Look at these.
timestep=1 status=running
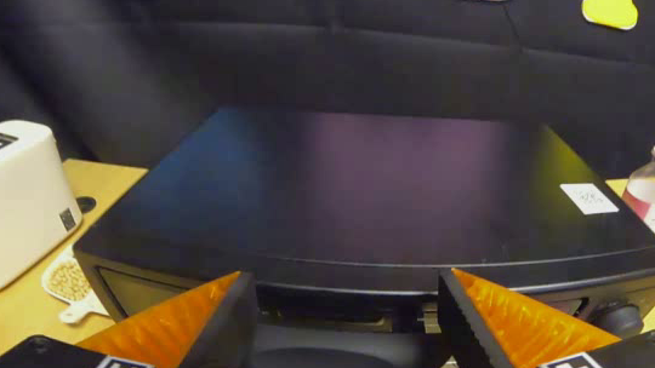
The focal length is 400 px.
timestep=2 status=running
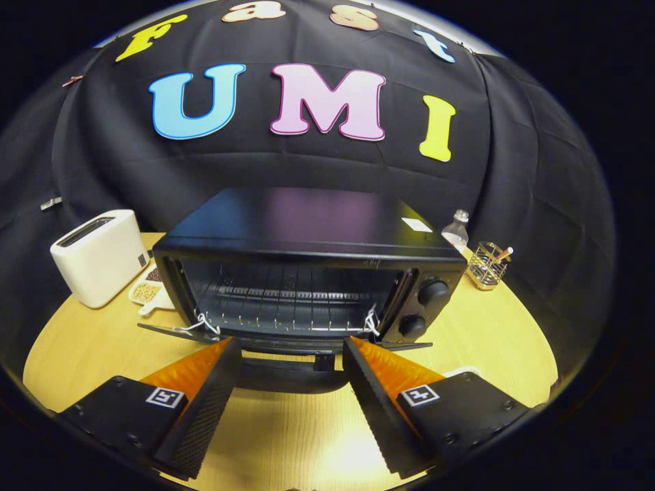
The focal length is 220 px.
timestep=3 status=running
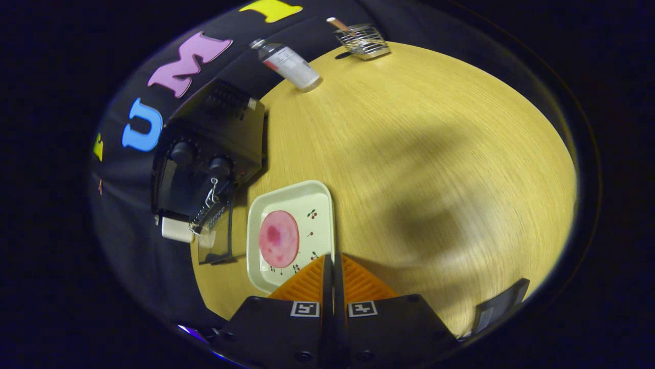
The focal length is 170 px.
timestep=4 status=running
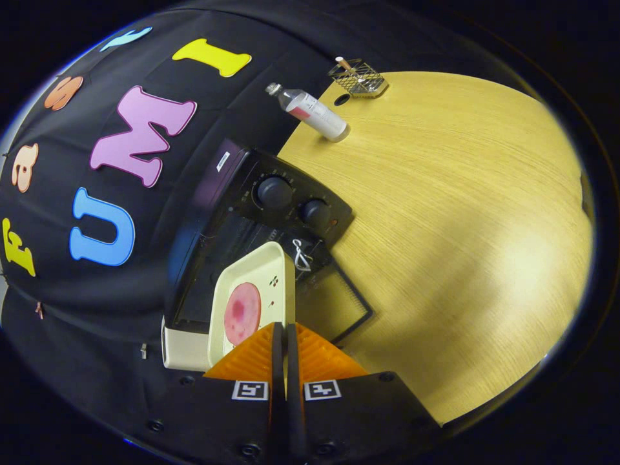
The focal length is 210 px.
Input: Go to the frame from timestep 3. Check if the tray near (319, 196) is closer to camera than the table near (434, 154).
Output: No.
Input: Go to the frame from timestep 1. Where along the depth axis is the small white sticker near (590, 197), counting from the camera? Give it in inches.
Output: 8.1
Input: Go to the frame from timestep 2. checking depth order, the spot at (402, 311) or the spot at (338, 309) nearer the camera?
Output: spot at (402, 311)
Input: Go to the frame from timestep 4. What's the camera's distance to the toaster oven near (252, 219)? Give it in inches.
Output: 8.7
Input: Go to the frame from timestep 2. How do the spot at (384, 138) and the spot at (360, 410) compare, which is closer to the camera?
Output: spot at (360, 410)
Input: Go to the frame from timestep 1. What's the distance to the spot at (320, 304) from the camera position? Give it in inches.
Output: 6.3
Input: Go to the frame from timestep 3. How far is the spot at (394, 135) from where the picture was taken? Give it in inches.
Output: 6.4
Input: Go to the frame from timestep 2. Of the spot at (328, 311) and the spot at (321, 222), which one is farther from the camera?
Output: spot at (328, 311)
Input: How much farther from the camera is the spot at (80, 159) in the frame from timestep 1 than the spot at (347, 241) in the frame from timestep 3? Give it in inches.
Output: 20.4
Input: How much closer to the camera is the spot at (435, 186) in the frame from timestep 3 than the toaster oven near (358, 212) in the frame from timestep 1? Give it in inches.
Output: 3.0
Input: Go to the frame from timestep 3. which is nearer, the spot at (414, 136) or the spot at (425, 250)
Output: spot at (425, 250)
